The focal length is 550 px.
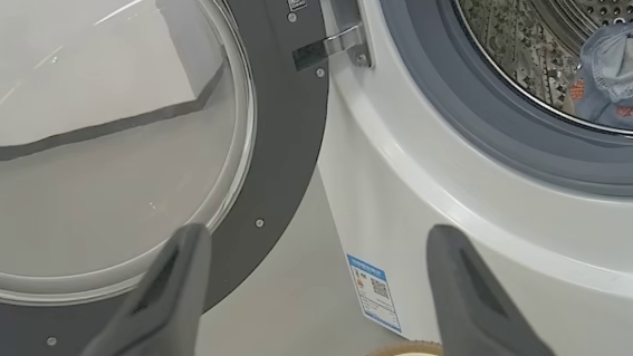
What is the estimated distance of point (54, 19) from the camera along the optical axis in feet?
1.103

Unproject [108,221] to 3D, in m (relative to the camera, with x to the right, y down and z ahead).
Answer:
(-0.148, 0.031, 0.388)

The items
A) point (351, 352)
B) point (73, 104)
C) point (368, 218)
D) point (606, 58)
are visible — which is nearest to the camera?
point (73, 104)

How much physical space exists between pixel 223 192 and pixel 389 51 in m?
0.179

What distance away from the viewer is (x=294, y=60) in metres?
0.442

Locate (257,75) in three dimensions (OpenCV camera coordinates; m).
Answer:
(-0.046, -0.080, 0.424)

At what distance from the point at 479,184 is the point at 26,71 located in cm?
35.1

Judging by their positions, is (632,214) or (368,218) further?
(368,218)

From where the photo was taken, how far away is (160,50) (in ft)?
1.234

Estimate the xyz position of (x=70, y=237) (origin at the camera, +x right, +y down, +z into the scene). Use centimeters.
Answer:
(-16.9, 4.1, 37.4)

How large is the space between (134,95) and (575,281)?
0.353 metres

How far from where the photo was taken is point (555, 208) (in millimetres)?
419

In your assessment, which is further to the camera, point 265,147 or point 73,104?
point 265,147

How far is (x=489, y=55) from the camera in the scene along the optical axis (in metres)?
0.469

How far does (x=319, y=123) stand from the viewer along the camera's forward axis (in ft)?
1.556

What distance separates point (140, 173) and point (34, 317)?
14.2cm

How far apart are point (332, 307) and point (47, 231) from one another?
17.96 inches

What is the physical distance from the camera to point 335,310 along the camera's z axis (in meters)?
0.743

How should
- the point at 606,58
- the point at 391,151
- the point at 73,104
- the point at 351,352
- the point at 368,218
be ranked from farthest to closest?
1. the point at 351,352
2. the point at 368,218
3. the point at 391,151
4. the point at 606,58
5. the point at 73,104

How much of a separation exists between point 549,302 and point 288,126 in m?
0.256

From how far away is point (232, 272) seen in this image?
474 mm

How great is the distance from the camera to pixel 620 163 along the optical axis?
0.372 m

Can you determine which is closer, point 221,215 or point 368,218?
point 221,215
